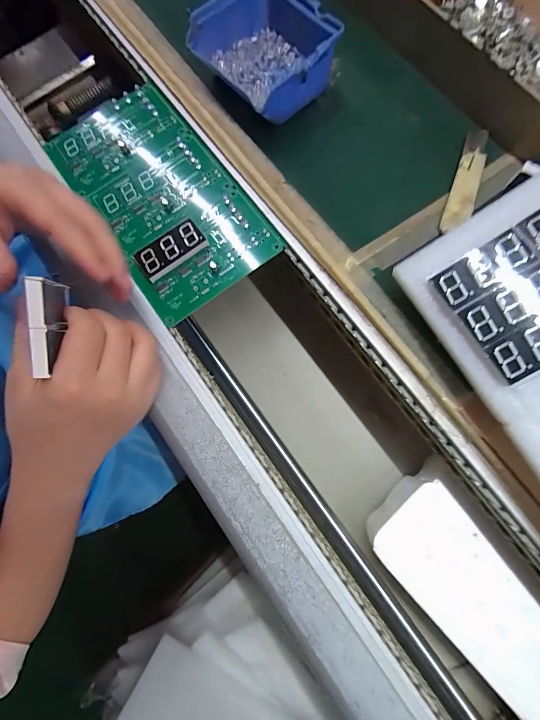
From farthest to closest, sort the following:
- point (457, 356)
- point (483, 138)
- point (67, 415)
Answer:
1. point (483, 138)
2. point (457, 356)
3. point (67, 415)

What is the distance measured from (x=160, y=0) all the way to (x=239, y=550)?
1.717 feet

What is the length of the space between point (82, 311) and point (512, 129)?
1.205ft

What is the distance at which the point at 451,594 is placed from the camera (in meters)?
0.289

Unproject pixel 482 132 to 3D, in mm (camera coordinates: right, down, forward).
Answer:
(188, -201, 313)

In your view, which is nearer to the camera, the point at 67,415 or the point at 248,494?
the point at 67,415

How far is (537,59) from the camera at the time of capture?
16.83 inches

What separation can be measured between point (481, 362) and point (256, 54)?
0.339 meters

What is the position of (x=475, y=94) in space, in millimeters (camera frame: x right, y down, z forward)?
(174, -225, 300)

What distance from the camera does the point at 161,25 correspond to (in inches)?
13.86

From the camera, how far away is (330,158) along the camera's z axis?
0.352 metres

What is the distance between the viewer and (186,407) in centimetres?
27.3

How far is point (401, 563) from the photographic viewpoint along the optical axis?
0.294 meters

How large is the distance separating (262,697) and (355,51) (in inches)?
30.14

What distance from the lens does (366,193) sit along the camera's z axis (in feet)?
1.199

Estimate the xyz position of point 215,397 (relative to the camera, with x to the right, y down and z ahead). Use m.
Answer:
(-0.044, 0.030, 0.283)

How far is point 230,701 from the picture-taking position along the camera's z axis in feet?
1.523

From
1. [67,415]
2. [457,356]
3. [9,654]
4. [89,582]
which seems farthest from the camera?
[89,582]

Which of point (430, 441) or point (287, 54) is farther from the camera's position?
point (287, 54)

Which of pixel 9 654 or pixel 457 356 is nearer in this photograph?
pixel 457 356

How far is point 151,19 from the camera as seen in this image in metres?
0.355

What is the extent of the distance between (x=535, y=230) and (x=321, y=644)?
0.986 ft

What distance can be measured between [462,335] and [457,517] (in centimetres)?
16.8
